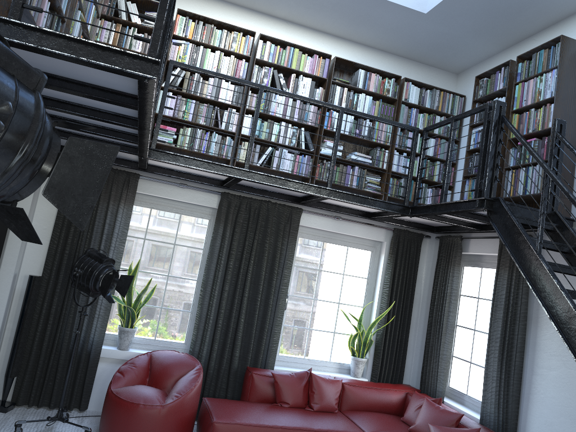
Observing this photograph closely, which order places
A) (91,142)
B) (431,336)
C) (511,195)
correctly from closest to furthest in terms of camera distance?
(91,142) → (511,195) → (431,336)

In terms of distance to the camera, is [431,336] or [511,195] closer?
[511,195]

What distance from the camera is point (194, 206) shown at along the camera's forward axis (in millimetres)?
5494

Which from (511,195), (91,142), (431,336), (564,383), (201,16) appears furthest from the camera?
(431,336)

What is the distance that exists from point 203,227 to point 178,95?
1451 millimetres

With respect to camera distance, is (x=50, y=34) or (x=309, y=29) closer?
(x=50, y=34)

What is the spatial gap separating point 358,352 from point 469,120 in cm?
292

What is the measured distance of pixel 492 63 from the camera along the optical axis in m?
5.81

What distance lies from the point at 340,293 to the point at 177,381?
2152 millimetres

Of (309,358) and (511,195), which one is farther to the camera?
(309,358)

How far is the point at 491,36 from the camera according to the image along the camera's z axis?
17.7 ft

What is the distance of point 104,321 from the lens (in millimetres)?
4927

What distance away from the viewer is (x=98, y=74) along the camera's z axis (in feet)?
8.35

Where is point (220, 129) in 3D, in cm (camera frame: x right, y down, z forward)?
(-71, -70, 522)

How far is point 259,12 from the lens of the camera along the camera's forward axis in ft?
18.9

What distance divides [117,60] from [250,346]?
12.4 ft

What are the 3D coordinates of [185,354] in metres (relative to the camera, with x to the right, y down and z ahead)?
(-1.00, 1.55, 4.88)

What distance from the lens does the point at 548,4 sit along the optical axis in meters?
4.67

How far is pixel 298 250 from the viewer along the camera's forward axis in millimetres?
5813

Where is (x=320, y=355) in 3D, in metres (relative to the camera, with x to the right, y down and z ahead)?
(0.38, 1.85, 5.78)

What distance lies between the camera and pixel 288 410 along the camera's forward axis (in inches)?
186

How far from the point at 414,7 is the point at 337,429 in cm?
421
